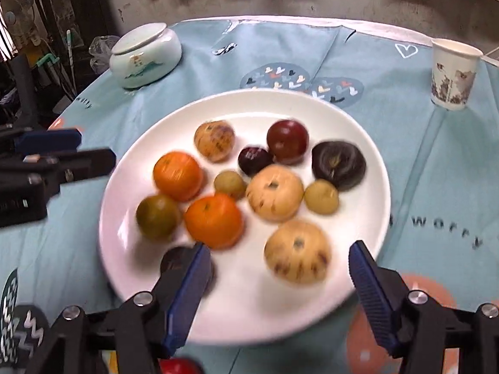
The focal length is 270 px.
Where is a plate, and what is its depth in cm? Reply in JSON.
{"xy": [249, 306], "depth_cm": 17.2}
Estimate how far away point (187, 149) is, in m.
0.274
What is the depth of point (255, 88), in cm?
34.9
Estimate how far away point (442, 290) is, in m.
0.164
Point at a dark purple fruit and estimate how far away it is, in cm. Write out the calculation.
Location: (254, 159)
Edge pixels: (239, 168), (266, 150)
Apparent size = sqrt((266 - 239)**2 + (168 - 150)**2) = 32 px
Physical size ~ 2.8 cm
Depth = focal length * physical size / apparent size = 270 * 2.8 / 32 = 23.6 cm
